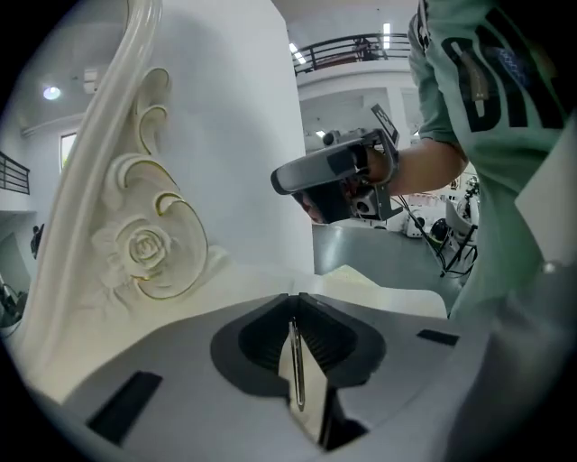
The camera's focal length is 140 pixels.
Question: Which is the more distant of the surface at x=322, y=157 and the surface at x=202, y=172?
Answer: surface at x=202, y=172

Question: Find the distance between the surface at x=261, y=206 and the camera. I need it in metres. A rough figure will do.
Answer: 0.36

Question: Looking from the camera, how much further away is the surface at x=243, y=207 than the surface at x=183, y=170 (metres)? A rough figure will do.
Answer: 0.13

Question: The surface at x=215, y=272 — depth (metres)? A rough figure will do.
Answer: 0.21

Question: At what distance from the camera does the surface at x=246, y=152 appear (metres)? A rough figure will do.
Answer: 0.29

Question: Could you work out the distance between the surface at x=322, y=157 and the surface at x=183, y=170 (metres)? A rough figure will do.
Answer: 0.21

